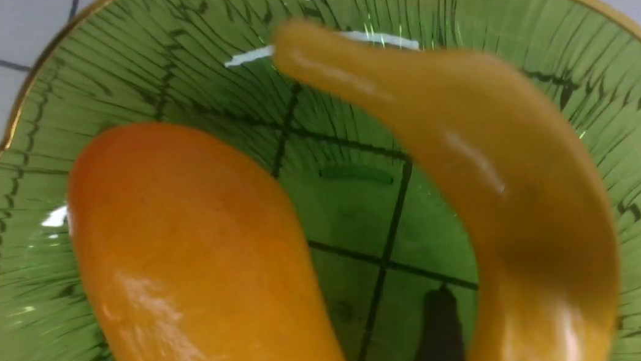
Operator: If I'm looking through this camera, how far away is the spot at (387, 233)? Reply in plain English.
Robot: From the viewpoint of this photo, the spot at (387, 233) is 0.210 m away.
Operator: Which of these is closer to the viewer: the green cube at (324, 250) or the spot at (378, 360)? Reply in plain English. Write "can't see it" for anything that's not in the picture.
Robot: can't see it
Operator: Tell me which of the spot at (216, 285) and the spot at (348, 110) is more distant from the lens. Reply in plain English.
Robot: In this photo, of the spot at (216, 285) and the spot at (348, 110), the more distant one is the spot at (348, 110).
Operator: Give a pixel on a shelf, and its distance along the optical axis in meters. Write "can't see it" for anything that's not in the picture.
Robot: can't see it
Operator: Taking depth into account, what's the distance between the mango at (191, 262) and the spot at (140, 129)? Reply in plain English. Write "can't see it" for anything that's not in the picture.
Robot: Measured point to point, the mango at (191, 262) and the spot at (140, 129) are 0.044 m apart.
